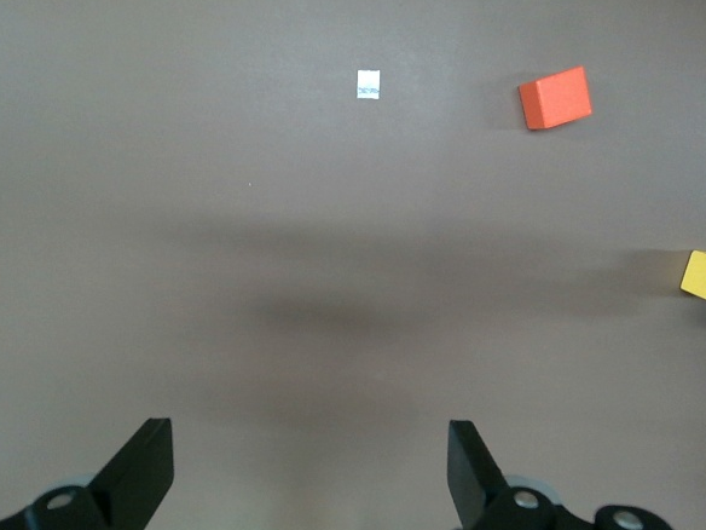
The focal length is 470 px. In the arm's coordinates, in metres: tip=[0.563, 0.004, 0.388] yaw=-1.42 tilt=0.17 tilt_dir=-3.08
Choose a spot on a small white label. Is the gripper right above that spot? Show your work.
Small white label: at (368, 84)
Going straight down, the gripper lands at: (336, 221)
Offset right in the picture ≈ 0.037 m
Offset up in the picture ≈ 0.150 m
Picture right, in the arm's axes = (cos(yaw), sin(yaw)) = (cos(-1.42), sin(-1.42)) = (0.150, -0.989)
Picture up, in the arm's axes = (-sin(yaw), cos(yaw)) = (0.989, 0.150)
Move = offset right × picture right + offset up × picture up = 0.037 × (0.150, -0.989) + 0.150 × (0.989, 0.150) = (0.154, -0.014) m
New position = tip + move = (0.563, 0.004) + (0.154, -0.014) = (0.717, -0.010) m
Distance to move = √(0.154² + (-0.014)²) = 0.155 m
Lined up (within 0.02 m)? 0.155 ≥ 0.02, so no
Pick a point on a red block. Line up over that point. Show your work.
Red block: at (556, 99)
Going straight down, the gripper lands at: (336, 221)
Offset right in the picture ≈ 0.229 m
Offset up in the picture ≈ 0.129 m
Picture right, in the arm's axes = (cos(yaw), sin(yaw)) = (cos(-1.42), sin(-1.42)) = (0.150, -0.989)
Picture up, in the arm's axes = (-sin(yaw), cos(yaw)) = (0.989, 0.150)
Move = offset right × picture right + offset up × picture up = 0.229 × (0.150, -0.989) + 0.129 × (0.989, 0.150) = (0.162, -0.207) m
New position = tip + move = (0.563, 0.004) + (0.162, -0.207) = (0.725, -0.203) m
Distance to move = √(0.162² + (-0.207)²) = 0.263 m
Lined up before moving (within 0.02 m)? 0.263 ≥ 0.02, so no
